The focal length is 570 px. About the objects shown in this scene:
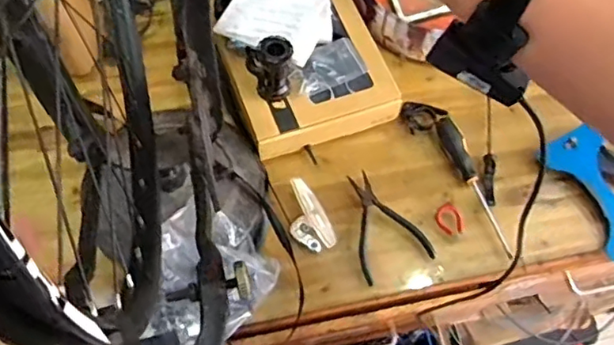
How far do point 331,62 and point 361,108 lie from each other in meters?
0.08

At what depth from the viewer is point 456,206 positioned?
82.8 centimetres

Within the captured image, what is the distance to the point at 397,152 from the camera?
87.1 centimetres

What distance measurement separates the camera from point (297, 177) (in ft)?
2.71

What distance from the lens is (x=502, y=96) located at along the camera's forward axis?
39.8 centimetres

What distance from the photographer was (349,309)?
76.4 cm

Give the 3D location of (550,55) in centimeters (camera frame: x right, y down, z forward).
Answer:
(14.5, -6.9, 34.0)

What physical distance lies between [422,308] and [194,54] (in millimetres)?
476

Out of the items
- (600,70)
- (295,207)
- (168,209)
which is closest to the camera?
(600,70)

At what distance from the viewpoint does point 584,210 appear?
2.728 ft

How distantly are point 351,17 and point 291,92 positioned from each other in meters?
0.17

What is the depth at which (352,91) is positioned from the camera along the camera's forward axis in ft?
2.76

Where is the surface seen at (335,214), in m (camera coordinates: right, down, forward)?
(0.041, 0.058, 0.803)

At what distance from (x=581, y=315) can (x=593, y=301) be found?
0.04 m

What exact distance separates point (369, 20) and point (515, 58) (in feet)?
1.92

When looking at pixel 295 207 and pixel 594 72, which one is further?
pixel 295 207

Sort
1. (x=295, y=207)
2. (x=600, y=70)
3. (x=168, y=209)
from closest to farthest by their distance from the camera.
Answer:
(x=600, y=70) → (x=168, y=209) → (x=295, y=207)

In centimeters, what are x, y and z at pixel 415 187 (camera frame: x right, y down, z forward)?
(15.9, 2.2, 84.5)

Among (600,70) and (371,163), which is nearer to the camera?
(600,70)

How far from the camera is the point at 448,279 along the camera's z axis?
0.79 m

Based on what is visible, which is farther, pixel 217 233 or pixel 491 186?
pixel 491 186

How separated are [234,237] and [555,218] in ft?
1.49

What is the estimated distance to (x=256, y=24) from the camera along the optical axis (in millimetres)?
805
